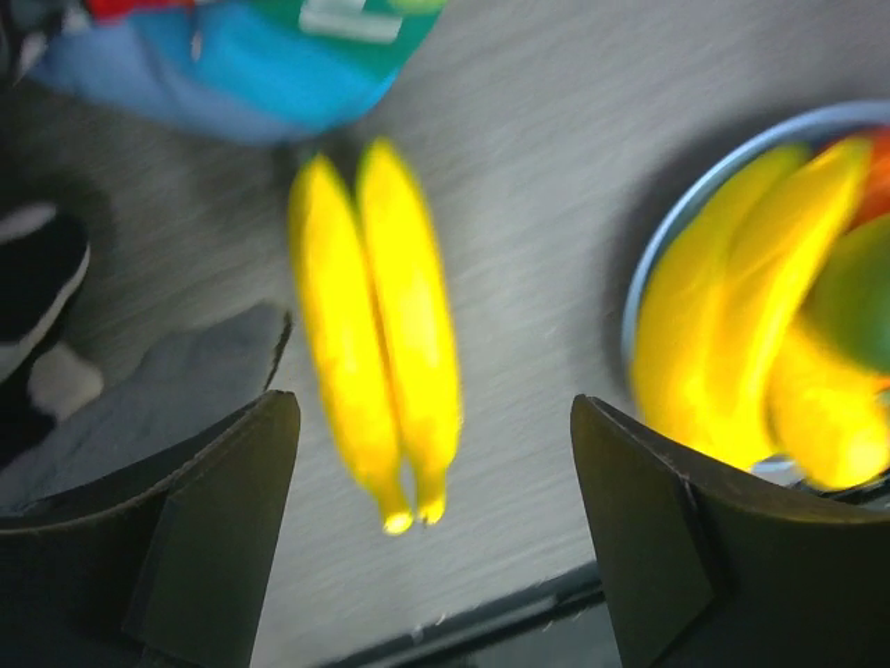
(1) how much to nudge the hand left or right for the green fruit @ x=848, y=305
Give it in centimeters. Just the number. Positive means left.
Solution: -17.4
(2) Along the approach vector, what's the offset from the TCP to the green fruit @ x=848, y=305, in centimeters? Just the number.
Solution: 7.3
